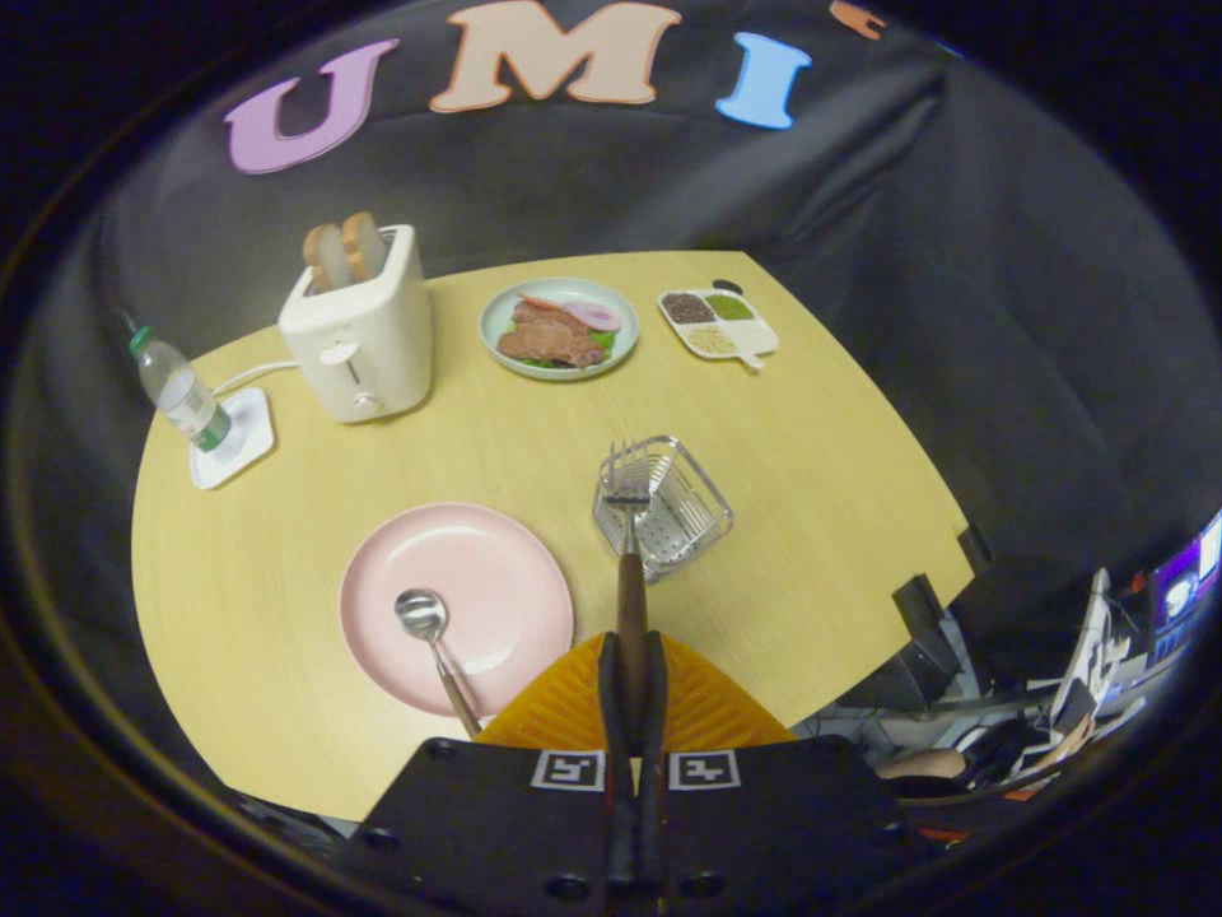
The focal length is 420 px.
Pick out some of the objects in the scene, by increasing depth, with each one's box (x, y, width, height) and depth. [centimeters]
bread slice: [341, 211, 46, 72], 29.1 cm
silver spoon: [393, 588, 88, 149], 29.9 cm
white toaster: [277, 225, 156, 198], 30.3 cm
pink plate: [339, 503, 235, 214], 33.0 cm
metal wire basket: [593, 436, 140, 147], 37.6 cm
cooked meat: [496, 321, 111, 47], 45.0 cm
light green plate: [480, 278, 160, 103], 48.8 cm
white divided tray: [658, 288, 122, 83], 55.8 cm

